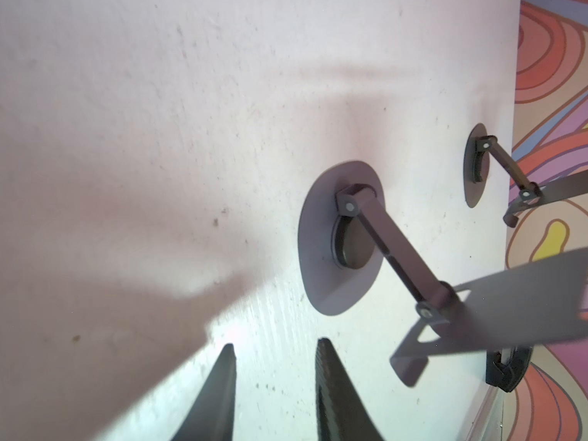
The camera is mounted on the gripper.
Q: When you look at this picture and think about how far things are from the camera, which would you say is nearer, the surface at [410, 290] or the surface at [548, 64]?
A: The surface at [410, 290] sits closer.
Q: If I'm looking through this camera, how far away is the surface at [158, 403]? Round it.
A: About 0.09 m.
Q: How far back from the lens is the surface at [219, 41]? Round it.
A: 0.09 m.
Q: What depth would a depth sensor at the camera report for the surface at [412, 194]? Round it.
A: The depth is 0.21 m.
